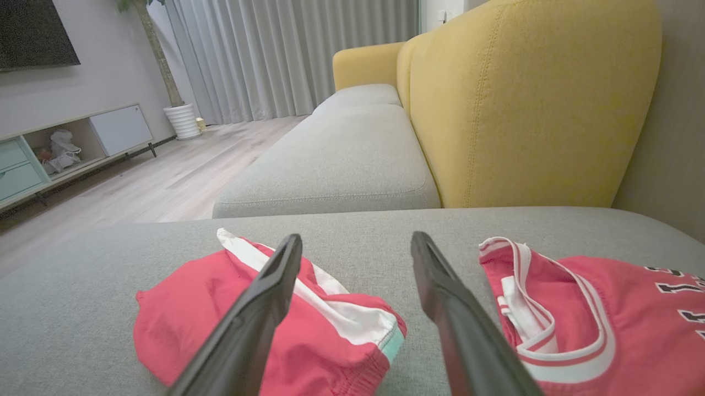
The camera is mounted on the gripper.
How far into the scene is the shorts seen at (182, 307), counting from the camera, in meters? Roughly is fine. roughly 0.23 meters
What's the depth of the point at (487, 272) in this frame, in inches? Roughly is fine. roughly 10 inches
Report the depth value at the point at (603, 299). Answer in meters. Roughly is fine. roughly 0.21 meters
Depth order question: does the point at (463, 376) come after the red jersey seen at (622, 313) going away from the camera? no
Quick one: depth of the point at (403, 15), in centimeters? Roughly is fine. roughly 306 centimeters
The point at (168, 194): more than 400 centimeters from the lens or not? no
